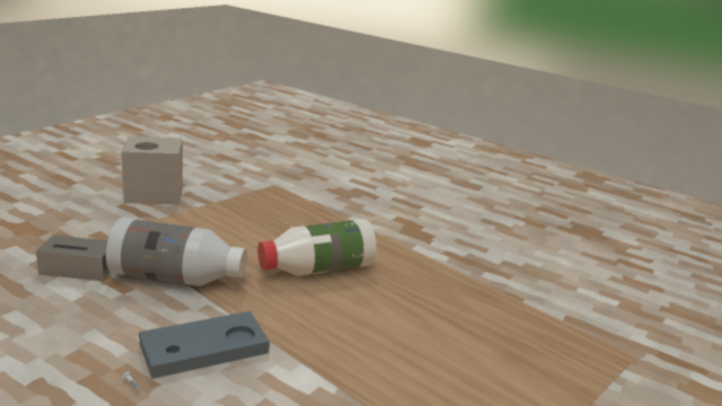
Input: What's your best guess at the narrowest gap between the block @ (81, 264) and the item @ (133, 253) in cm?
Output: 0.6
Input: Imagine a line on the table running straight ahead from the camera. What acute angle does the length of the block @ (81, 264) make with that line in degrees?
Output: 89
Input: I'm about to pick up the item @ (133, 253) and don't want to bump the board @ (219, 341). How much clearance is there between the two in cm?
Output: 5.1
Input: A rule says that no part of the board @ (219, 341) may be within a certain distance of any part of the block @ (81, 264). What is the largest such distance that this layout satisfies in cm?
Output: 11.9
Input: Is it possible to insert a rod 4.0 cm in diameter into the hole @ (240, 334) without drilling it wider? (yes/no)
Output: no
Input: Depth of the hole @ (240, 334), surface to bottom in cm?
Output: 0.6
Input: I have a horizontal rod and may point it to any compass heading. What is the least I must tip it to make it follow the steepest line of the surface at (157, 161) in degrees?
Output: 90
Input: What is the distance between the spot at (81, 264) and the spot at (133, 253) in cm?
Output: 6.0
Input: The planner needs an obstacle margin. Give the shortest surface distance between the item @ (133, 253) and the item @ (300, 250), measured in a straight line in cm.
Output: 1.6
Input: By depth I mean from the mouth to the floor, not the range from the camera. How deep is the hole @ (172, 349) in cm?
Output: 0.6
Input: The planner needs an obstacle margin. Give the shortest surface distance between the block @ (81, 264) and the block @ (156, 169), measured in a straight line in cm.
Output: 15.1
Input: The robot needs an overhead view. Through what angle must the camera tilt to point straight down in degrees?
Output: 66
